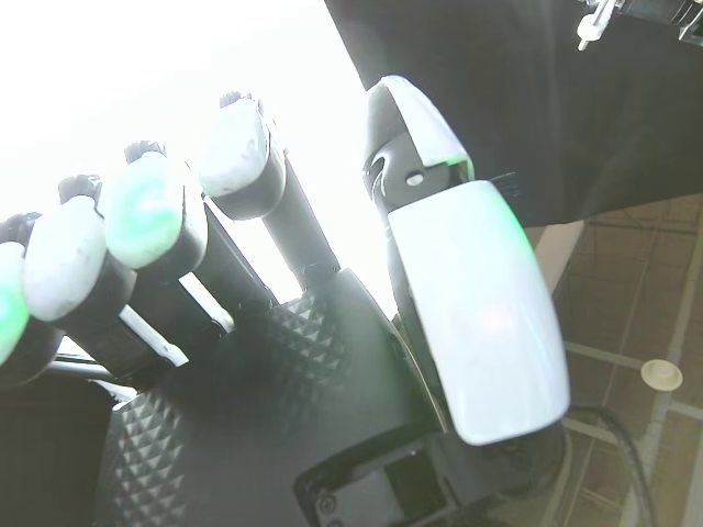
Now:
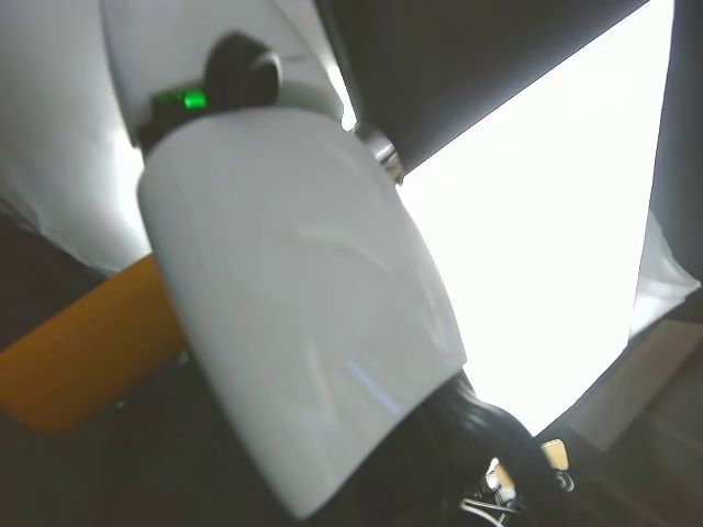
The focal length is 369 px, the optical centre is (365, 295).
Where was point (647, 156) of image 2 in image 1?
[341, 62]
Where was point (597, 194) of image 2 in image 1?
[301, 100]
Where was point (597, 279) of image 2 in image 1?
[353, 185]
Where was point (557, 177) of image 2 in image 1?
[238, 85]
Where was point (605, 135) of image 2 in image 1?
[276, 43]
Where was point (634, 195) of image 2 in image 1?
[350, 101]
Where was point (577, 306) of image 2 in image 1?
[344, 214]
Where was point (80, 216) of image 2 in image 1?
out of view
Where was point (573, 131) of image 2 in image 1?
[232, 39]
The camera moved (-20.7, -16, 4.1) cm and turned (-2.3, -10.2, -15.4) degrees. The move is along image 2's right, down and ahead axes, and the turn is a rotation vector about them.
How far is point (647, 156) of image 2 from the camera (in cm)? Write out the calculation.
Same point in image 1: (341, 62)
Lens distortion: too large to triangulate
Depth by eye ~ 44.0 cm
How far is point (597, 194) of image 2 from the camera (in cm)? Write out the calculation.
Same point in image 1: (301, 100)
Lens distortion: too large to triangulate
Depth by eye ~ 43.1 cm
